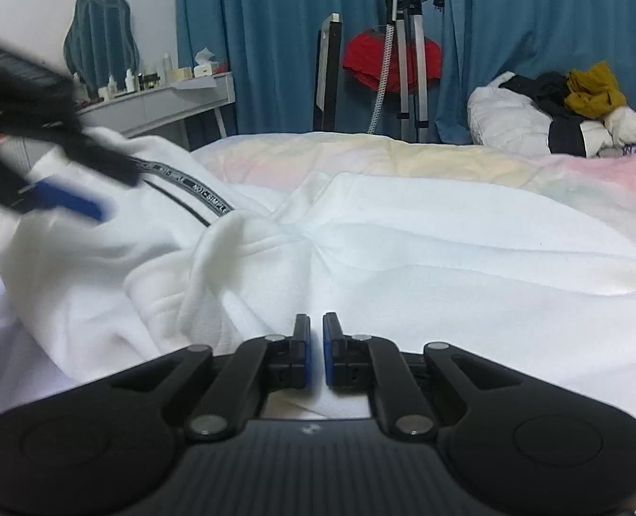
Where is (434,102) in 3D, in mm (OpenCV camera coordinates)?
(507, -669, 1362)

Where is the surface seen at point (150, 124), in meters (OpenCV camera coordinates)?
(-0.727, -0.575, 1.333)

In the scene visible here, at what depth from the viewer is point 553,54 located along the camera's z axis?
99.0 centimetres

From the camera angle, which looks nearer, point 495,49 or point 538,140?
point 538,140

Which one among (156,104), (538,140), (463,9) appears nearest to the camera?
(538,140)

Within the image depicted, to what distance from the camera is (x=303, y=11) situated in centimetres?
138.8

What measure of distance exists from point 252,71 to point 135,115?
692 millimetres

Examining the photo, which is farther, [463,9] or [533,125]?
[463,9]

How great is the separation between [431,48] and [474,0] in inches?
11.66

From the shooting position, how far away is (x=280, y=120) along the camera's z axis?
1.73 m

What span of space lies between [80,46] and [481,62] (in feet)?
6.04

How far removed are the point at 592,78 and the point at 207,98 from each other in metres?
1.66

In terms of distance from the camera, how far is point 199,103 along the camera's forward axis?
1.54 metres

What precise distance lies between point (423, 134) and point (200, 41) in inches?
54.57

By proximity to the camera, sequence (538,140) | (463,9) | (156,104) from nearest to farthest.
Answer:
(538,140) < (463,9) < (156,104)

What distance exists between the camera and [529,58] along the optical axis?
1061 mm

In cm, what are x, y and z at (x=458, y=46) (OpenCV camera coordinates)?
(58.1, -86.3, 118.4)

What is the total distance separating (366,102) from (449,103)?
0.36 m

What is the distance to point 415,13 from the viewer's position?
1.00 meters

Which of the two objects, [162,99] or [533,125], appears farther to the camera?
[162,99]

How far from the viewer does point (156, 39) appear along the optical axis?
63.91 inches

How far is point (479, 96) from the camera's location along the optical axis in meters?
1.04

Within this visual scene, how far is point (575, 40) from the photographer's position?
90.6cm
